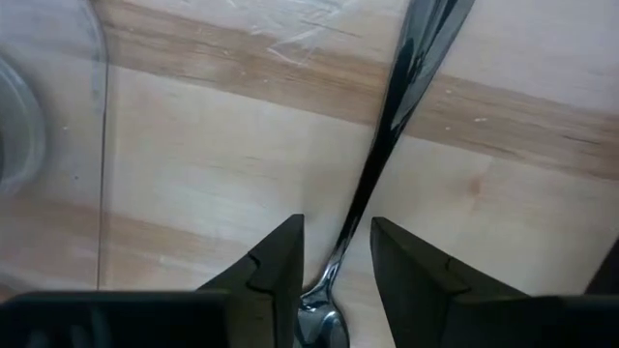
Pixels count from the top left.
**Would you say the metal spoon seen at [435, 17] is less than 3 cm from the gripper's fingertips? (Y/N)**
N

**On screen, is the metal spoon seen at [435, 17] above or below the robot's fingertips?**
above

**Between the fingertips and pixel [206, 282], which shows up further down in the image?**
pixel [206, 282]

